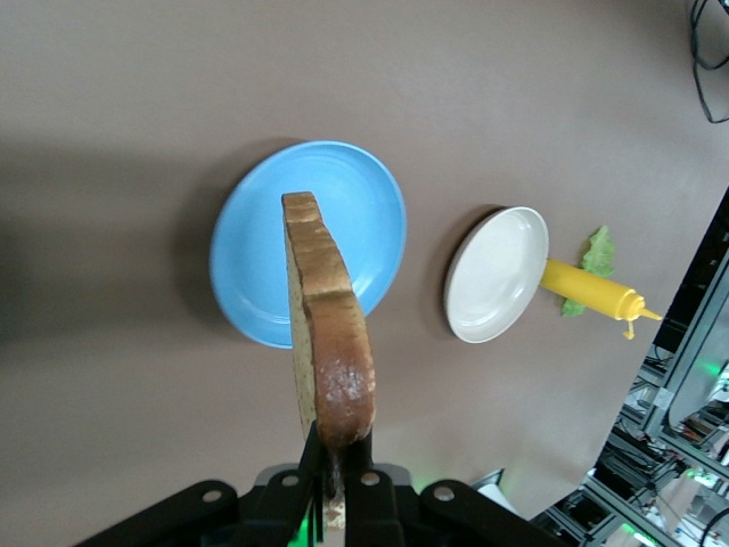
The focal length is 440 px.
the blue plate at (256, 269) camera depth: 399 mm
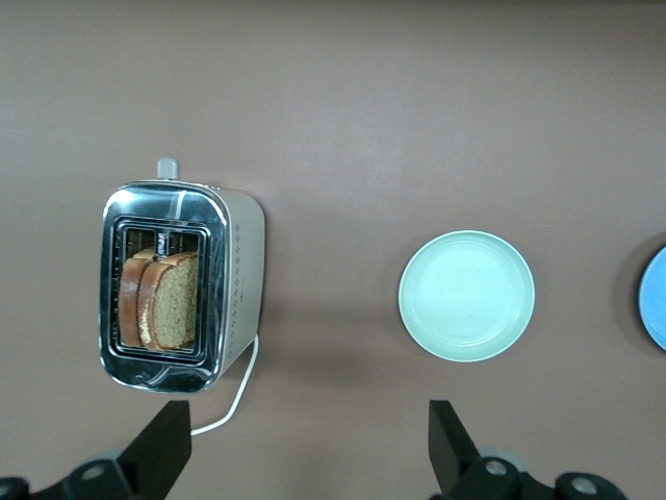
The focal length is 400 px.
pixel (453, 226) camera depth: 611 mm
